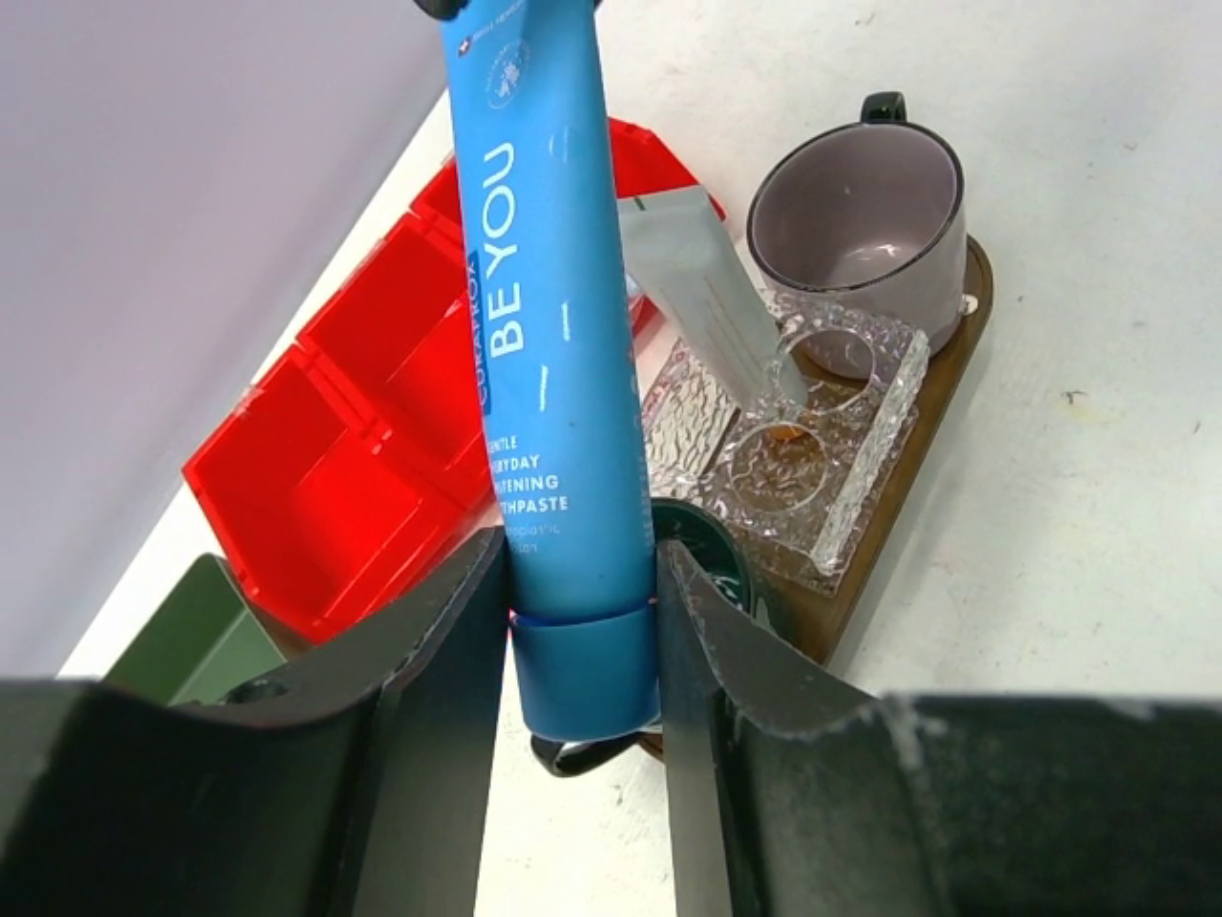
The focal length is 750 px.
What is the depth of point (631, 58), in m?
0.60
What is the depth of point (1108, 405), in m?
0.34
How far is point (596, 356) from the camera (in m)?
0.13
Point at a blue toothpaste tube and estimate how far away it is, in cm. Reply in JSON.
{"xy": [527, 106], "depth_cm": 13.7}
